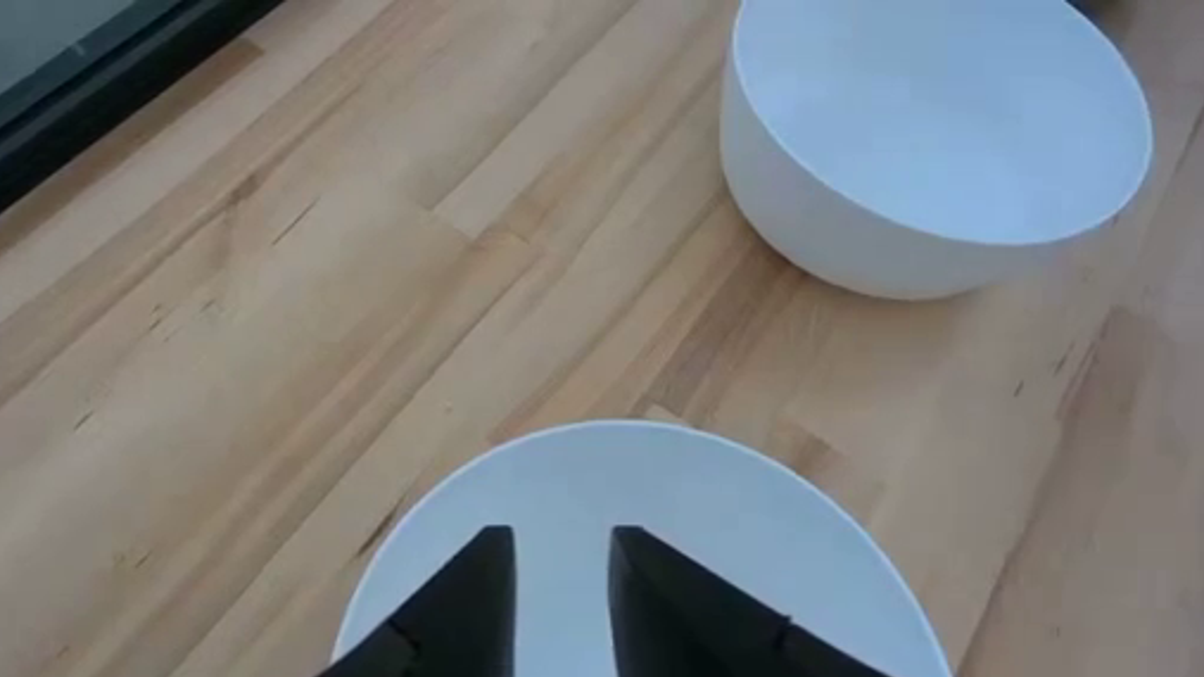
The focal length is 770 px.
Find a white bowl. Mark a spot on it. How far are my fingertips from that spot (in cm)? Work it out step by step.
Where the fingertips would meet: at (568, 569), depth: about 11.0 cm
White bowl: at (936, 122), depth: about 34.2 cm
Ahead = object depth - fingertip depth = 34.2 - 11.0 = 23.2 cm
Right of the fingertips: about 18.7 cm
Down from the fingertips: about -16.0 cm
Straight-line distance = sqrt(ahead^2 + right^2 + down^2) = sqrt(23.2^2 + 18.7^2 + (-16.0)^2) = 33.8 cm
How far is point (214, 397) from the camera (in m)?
0.28
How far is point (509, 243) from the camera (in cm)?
31.3
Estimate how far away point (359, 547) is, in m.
0.26
